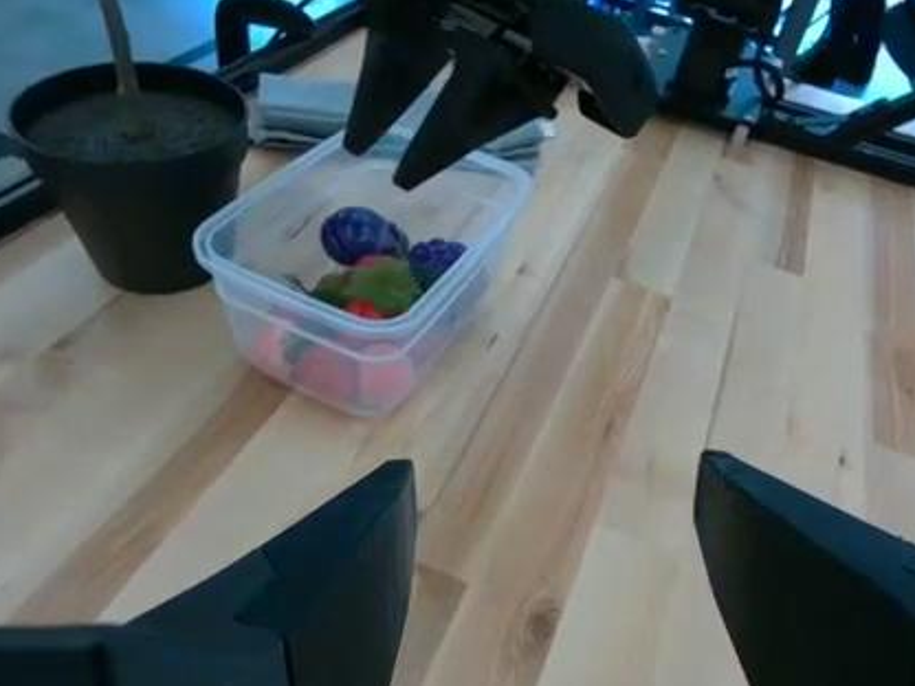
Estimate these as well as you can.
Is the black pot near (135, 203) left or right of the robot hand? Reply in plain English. Left!
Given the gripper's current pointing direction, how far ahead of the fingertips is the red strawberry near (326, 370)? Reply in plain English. Around 23.3 cm to go.
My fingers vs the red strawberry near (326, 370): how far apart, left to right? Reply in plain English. That's 9.0 cm to the left.
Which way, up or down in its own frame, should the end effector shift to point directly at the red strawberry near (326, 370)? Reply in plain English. Go down.
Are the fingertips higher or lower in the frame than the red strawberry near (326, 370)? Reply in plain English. In the frame, the fingertips appear lower than the red strawberry near (326, 370).
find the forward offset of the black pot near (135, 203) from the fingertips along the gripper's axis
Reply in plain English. Estimated 28.1 cm.
